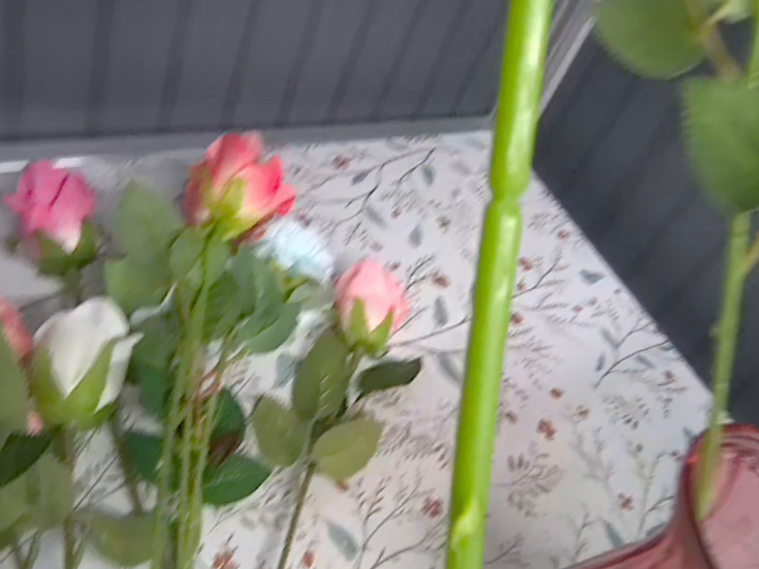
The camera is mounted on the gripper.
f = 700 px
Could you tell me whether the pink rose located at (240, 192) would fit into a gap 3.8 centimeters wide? no
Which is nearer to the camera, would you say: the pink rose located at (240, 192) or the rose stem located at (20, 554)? the rose stem
